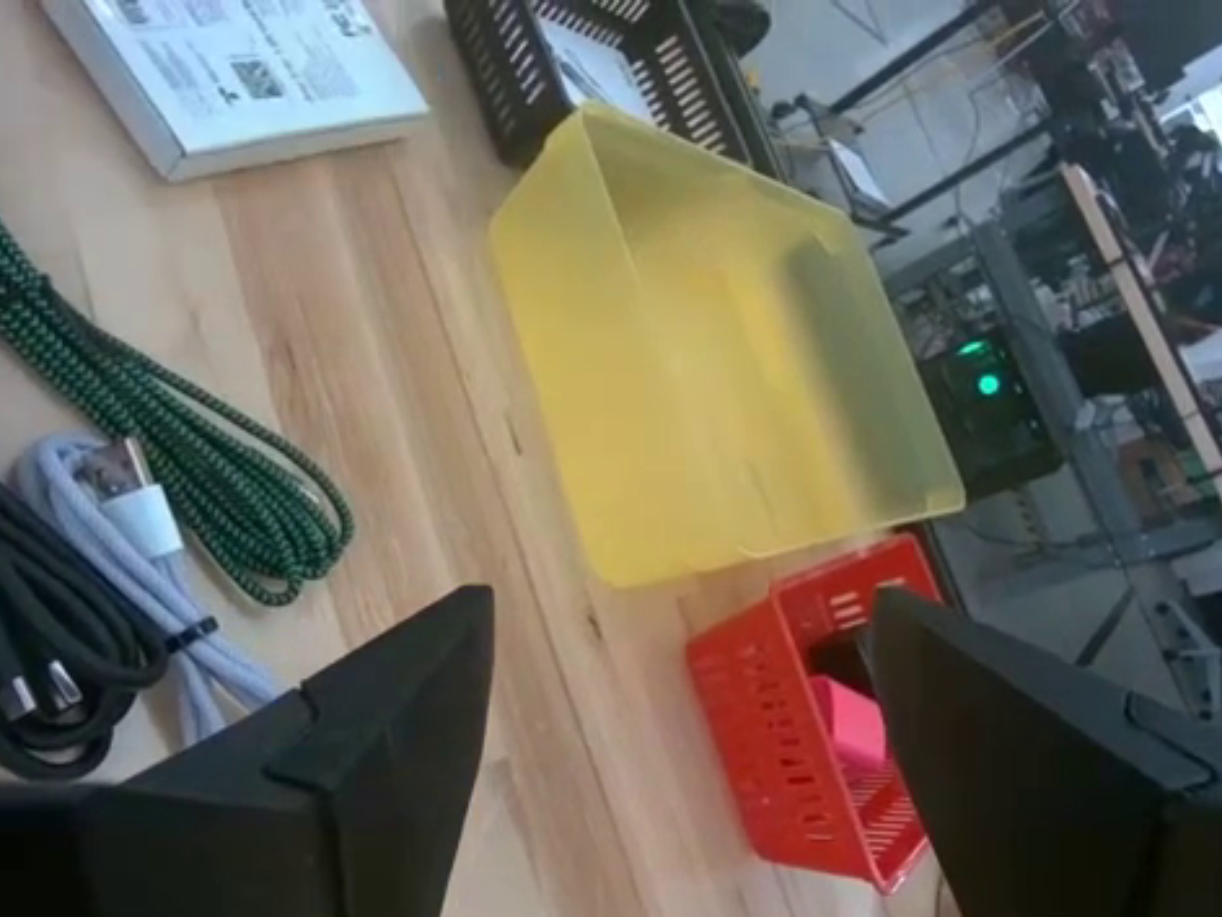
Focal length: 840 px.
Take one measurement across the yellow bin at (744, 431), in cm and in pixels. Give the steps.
True size ~ 21.1 cm
Opposite edges: (656, 131), (782, 551)
Size in pixels = sqrt((782 - 656)**2 + (551 - 131)**2) = 438 px
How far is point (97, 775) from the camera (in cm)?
18.3
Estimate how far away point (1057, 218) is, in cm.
264.5
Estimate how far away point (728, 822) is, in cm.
32.8
